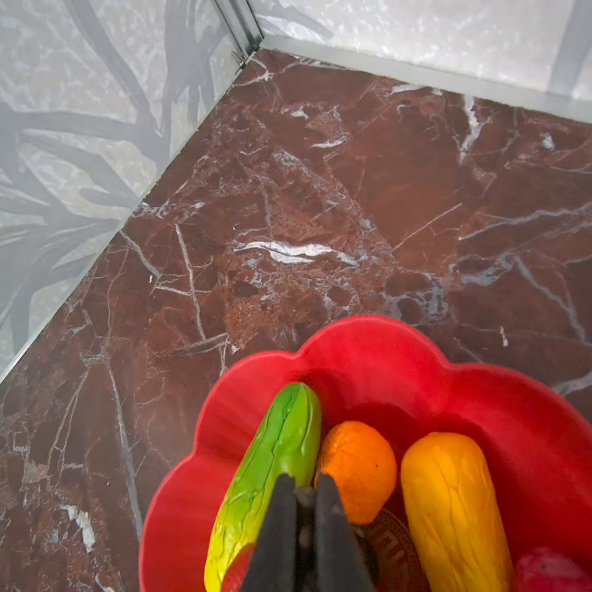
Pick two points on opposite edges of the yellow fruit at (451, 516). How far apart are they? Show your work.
Actual size: about 4.3 cm
Edges: (409, 527), (497, 505)
Size in the image = sqrt((497 - 409)^2 + (527 - 505)^2) = 91 px
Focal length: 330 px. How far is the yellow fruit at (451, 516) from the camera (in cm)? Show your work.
Distance from the camera = focal length * actual size / size in the image = 330 * 4.3 / 91 = 15.6 cm
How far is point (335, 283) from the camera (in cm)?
26.9
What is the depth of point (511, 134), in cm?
25.5
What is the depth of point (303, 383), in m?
0.206
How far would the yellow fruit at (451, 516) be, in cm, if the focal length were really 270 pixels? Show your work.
Distance from the camera = focal length * actual size / size in the image = 270 * 4.3 / 91 = 12.8 cm
